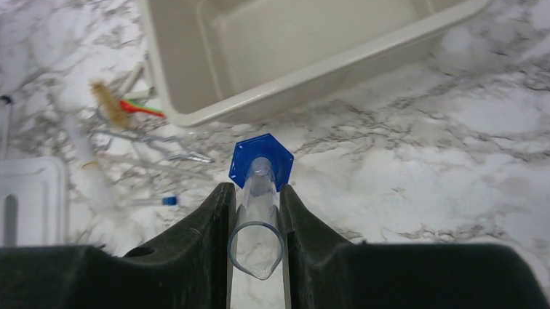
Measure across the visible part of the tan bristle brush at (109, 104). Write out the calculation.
Actual span ≈ 8.8 cm
Endpoints: (95, 81), (124, 129)
Span in pixels = √((124 - 95)² + (129 - 81)²) = 56 px
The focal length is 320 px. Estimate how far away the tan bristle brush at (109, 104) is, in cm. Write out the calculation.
Depth = focal length · actual span / span in pixels = 320 · 8.8 / 56 = 50.3 cm
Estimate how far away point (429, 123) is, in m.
0.354
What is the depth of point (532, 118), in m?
0.323
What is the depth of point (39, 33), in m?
0.580
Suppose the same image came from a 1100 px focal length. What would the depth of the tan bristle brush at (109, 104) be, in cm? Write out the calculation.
Depth = focal length · actual span / span in pixels = 1100 · 8.8 / 56 = 172.9 cm
